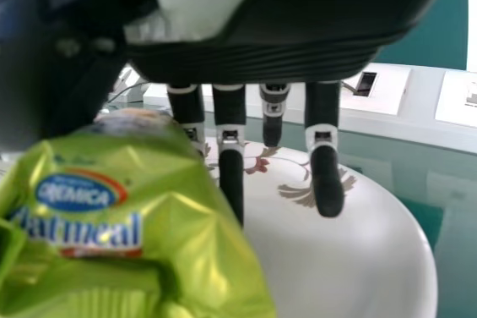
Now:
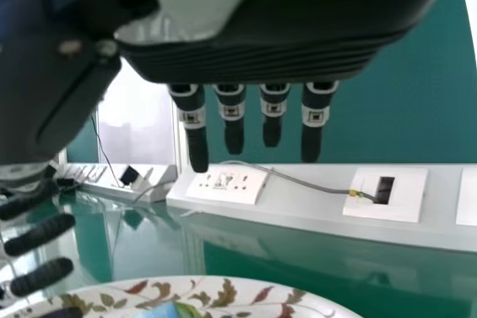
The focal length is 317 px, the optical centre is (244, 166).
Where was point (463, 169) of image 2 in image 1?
[446, 72]
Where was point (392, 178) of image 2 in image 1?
[374, 74]
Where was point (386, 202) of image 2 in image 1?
[366, 95]
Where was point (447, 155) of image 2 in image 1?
[430, 59]
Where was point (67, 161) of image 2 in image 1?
hidden
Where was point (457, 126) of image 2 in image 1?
[442, 32]
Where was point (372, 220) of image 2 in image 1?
[351, 111]
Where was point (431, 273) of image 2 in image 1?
[408, 156]
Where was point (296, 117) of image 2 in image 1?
hidden
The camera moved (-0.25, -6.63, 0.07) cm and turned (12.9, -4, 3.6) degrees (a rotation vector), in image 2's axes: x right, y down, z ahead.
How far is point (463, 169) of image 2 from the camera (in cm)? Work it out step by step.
In image 1: (446, 72)
Lens distortion: too large to triangulate
Estimated depth ≈ 37.5 cm
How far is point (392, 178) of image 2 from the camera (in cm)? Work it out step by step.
In image 1: (374, 74)
Lens distortion: too large to triangulate
Estimated depth ≈ 43.7 cm
